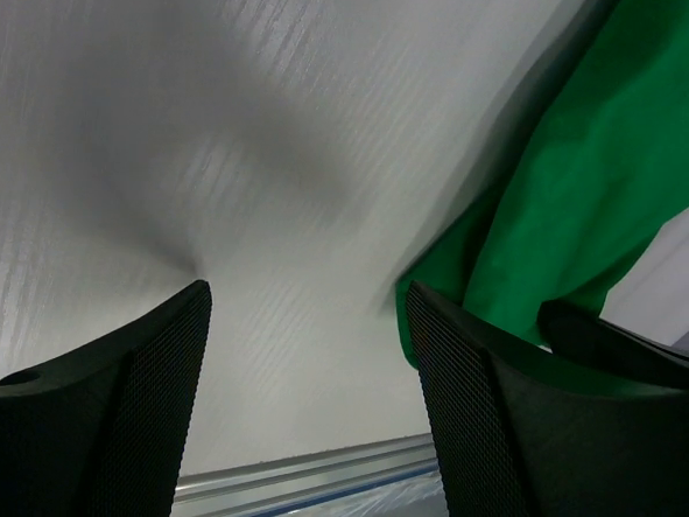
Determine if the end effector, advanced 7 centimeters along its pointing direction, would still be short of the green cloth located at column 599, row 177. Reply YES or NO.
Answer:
NO
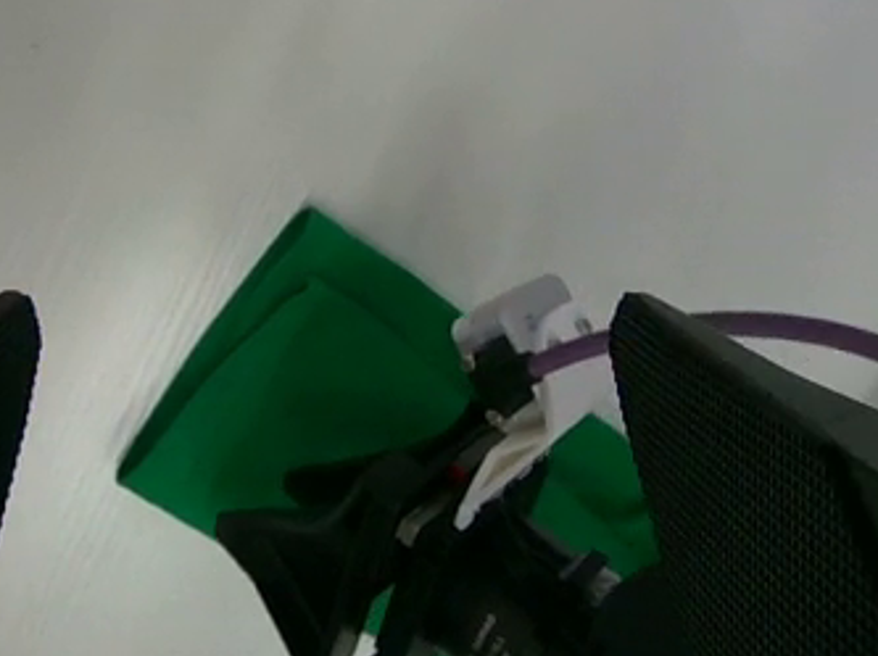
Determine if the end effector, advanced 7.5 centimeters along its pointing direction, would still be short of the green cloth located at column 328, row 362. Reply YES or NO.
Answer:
YES
